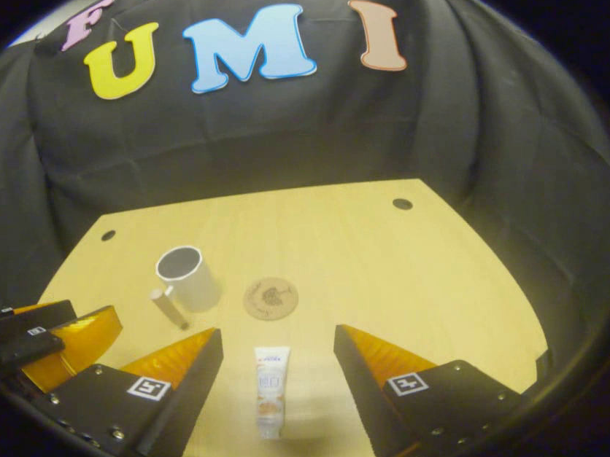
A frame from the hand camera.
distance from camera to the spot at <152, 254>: 44.1 centimetres.
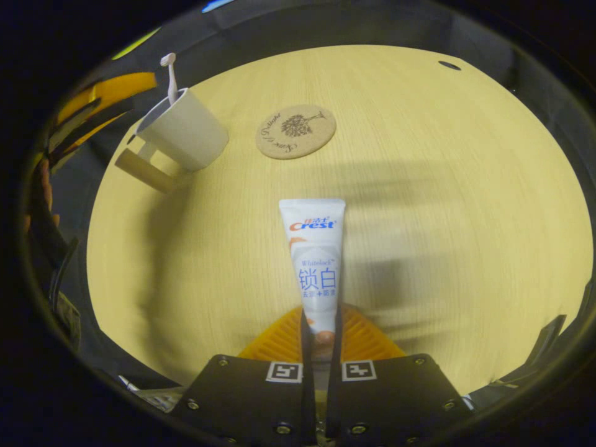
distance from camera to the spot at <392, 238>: 15.6 centimetres.
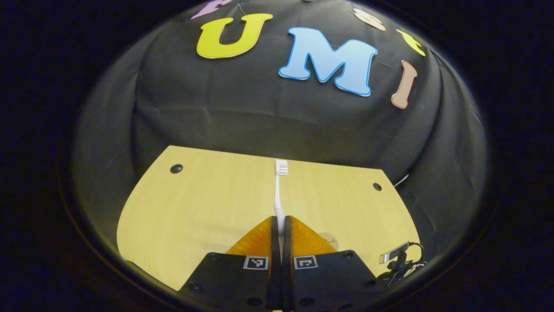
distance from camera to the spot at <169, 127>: 59.1 centimetres.
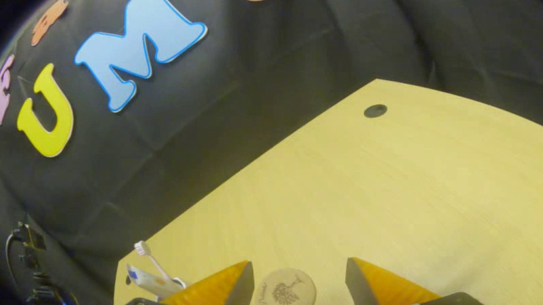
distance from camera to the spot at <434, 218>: 19.4 centimetres.
